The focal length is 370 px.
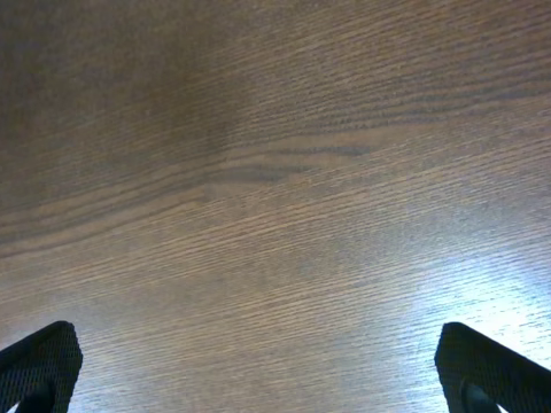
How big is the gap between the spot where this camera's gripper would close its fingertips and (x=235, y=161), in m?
0.145

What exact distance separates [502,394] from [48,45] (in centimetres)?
27.7

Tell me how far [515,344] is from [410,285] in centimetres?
7.0

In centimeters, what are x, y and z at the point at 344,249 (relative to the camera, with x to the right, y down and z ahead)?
(4.1, 2.6, 22.5)

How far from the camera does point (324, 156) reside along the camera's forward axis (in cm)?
22.0

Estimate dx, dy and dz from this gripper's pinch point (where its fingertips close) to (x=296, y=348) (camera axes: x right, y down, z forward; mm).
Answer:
(18, 54, 139)

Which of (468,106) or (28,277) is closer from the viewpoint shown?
(468,106)

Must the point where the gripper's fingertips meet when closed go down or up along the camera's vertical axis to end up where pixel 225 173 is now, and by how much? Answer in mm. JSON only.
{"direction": "up", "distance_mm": 54}

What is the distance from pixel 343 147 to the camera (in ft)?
0.719

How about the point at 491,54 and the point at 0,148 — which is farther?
the point at 0,148

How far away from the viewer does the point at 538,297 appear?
220mm

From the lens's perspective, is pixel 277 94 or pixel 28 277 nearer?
pixel 277 94

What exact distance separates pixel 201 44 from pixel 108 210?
0.389 ft

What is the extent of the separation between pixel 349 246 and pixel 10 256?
8.82 inches

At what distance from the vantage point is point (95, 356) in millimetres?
244

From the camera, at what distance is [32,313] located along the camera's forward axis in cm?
24.5

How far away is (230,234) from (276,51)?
112mm

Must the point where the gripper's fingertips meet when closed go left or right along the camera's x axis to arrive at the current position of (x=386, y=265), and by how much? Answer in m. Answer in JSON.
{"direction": "right", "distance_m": 0.071}

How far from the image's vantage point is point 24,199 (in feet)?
0.777

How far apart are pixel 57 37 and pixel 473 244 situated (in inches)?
11.08

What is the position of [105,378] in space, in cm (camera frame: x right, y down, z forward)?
(-11.6, 11.6, 24.5)

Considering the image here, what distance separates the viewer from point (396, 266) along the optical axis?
0.224m

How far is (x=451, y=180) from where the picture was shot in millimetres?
217

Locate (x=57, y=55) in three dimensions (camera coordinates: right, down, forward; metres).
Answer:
(-0.137, -0.095, 0.226)

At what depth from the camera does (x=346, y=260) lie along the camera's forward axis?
226mm
